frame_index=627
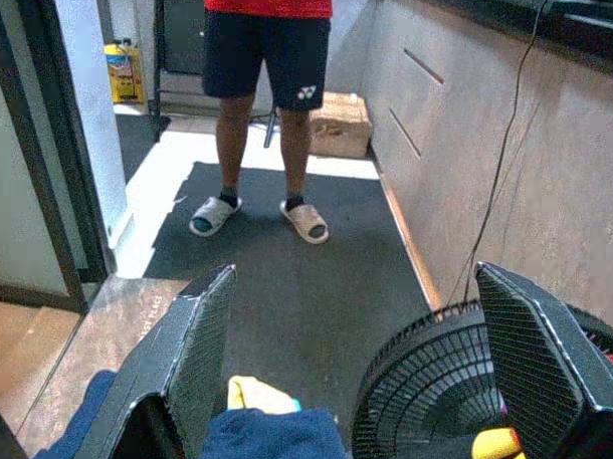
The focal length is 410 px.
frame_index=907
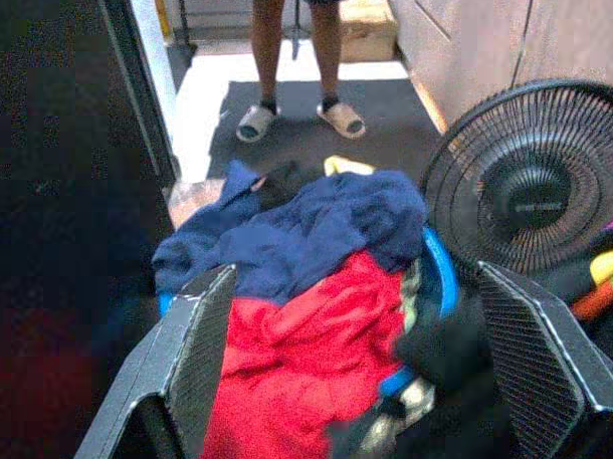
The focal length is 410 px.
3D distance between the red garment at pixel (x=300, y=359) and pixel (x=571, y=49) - 34.3 in
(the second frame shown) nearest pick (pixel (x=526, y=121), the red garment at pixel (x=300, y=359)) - The red garment at pixel (x=300, y=359)
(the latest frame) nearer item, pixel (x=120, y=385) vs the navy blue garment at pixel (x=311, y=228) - Pixel (x=120, y=385)
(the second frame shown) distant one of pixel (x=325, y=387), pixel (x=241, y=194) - Pixel (x=241, y=194)
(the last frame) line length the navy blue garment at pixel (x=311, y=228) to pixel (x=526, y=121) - 12.4 in
